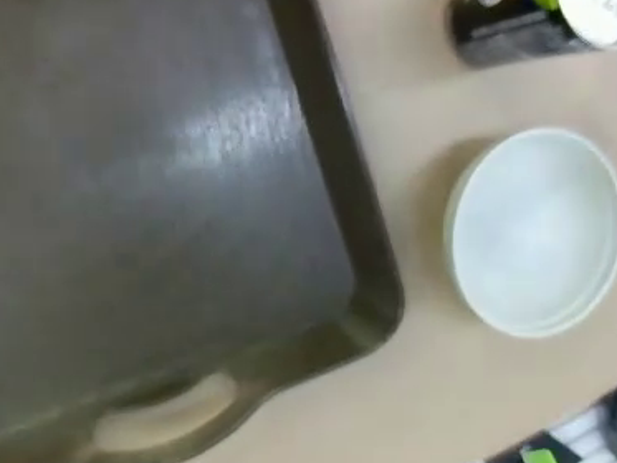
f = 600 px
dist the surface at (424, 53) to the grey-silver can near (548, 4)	4.1 inches
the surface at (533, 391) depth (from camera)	14.6 inches
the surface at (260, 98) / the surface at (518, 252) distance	7.1 inches
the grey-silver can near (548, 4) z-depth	9.0 inches
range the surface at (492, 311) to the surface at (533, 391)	3.4 inches
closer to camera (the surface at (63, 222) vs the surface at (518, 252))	the surface at (63, 222)
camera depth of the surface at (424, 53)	12.8 inches
